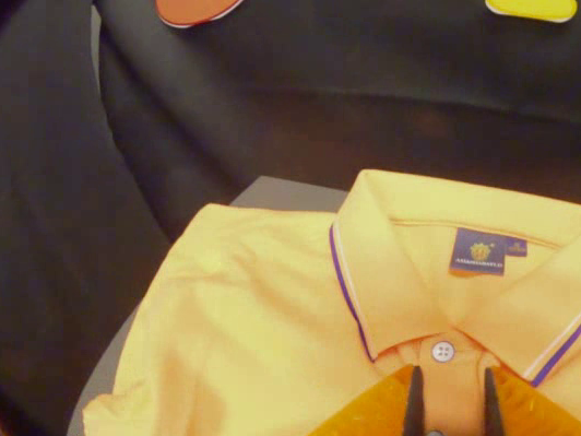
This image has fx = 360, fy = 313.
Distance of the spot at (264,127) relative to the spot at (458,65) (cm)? My estimate is 39.9cm.
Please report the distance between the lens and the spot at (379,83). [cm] The spot at (379,83) sits about 53.4cm away.
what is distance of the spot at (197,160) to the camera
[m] Approximately 0.884m.
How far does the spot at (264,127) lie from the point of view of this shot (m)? Approximately 0.719m.
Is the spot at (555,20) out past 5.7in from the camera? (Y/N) Y
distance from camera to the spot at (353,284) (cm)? The depth is 18.9cm.
